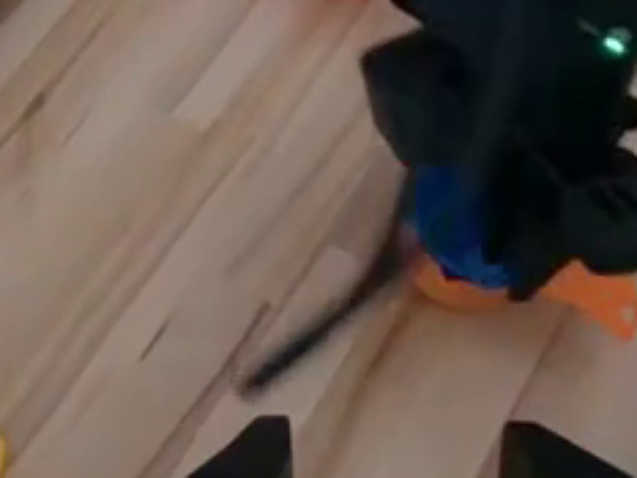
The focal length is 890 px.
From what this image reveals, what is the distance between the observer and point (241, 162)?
52.4cm

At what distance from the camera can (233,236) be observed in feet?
1.657

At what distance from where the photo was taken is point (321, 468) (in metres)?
0.459

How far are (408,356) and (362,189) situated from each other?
0.103 meters

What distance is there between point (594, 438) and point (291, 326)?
0.588 ft

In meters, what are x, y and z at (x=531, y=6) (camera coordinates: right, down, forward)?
(0.065, -0.070, 0.275)

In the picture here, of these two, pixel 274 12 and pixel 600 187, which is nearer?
pixel 600 187

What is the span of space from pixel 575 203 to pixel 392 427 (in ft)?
0.639

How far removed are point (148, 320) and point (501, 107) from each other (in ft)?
0.809

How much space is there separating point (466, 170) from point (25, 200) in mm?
274

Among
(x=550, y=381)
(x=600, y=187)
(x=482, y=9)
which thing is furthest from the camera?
(x=550, y=381)

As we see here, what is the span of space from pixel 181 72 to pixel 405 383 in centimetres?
22.9

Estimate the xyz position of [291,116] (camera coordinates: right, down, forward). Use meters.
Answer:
(-0.016, -0.072, 0.538)

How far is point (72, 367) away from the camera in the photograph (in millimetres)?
467

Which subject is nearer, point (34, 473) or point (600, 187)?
point (600, 187)

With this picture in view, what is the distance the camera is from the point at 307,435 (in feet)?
1.526

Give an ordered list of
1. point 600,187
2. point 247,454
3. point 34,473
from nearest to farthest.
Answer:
point 247,454, point 600,187, point 34,473

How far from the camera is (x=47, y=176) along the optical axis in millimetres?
508

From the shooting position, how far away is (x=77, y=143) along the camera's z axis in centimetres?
51.8

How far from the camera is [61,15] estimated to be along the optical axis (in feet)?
1.803

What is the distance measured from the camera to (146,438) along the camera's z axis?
0.457 meters

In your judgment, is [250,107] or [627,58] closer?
[627,58]

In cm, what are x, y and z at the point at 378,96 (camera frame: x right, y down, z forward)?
(2.3, -5.4, 34.8)
